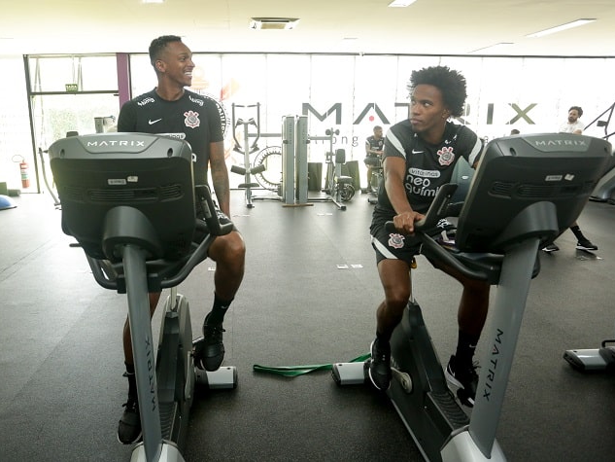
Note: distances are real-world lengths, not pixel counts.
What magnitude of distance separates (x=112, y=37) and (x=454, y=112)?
24.6 feet

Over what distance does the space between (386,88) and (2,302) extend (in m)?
8.91

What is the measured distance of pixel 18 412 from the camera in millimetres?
2156

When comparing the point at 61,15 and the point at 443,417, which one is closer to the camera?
the point at 443,417

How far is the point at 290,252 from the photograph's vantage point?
500cm

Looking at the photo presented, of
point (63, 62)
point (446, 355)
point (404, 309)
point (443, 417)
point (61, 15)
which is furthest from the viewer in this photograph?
point (63, 62)

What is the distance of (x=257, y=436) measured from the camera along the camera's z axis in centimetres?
201

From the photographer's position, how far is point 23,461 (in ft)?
6.04

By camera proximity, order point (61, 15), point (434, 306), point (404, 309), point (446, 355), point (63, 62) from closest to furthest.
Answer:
point (404, 309), point (446, 355), point (434, 306), point (61, 15), point (63, 62)

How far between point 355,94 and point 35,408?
9460 millimetres

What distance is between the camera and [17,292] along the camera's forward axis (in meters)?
3.76

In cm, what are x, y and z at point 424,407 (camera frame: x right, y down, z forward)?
(46, 70, 190)

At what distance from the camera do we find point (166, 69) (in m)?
2.17

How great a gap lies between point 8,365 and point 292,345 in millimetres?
1567

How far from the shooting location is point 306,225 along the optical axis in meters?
6.44

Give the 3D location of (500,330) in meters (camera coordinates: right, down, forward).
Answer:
(0.58, 0.30, 1.43)

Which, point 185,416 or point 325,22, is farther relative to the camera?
point 325,22

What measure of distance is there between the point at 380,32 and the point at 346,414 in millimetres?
7027

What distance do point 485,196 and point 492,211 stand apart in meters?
0.05

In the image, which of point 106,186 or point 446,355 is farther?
point 446,355

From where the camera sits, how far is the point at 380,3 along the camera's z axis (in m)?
5.86

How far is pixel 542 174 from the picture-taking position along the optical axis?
1.27 metres

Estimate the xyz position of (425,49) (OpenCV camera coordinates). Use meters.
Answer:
(2.40, -3.71, 9.71)
